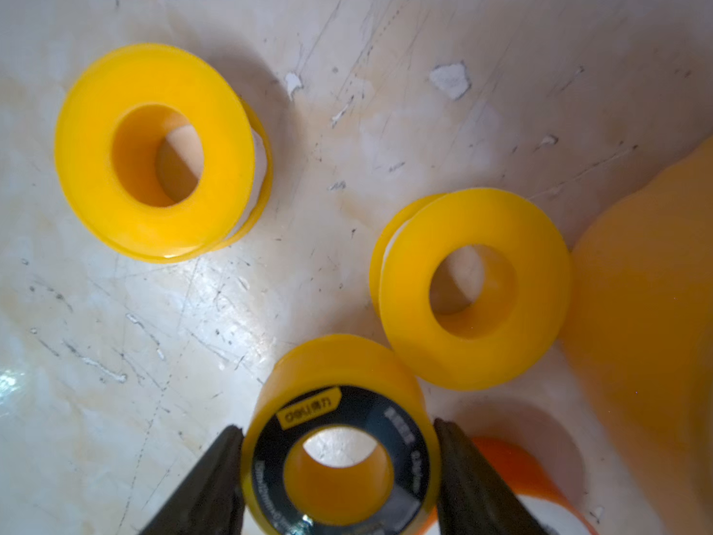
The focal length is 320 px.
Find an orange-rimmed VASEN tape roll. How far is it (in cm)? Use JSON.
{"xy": [521, 471], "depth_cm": 11.6}
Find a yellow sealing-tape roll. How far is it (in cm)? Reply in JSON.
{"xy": [325, 510], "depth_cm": 9.1}
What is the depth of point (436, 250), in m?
0.10
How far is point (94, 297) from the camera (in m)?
0.12
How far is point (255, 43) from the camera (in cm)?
11.3
